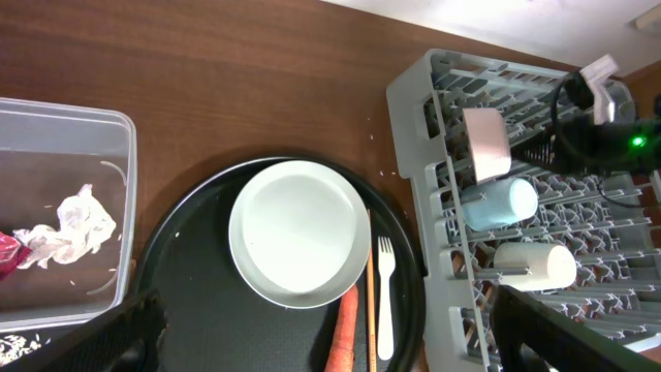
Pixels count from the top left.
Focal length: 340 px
Which direction would be a mistaken instruction for sliding from the chopstick at pixel (370, 259) over to the white tissue at pixel (88, 225) in this image, left or right?
right
Is the horizontal gap from the white tissue at pixel (88, 225) to the right edge bigger than half the image width?
yes
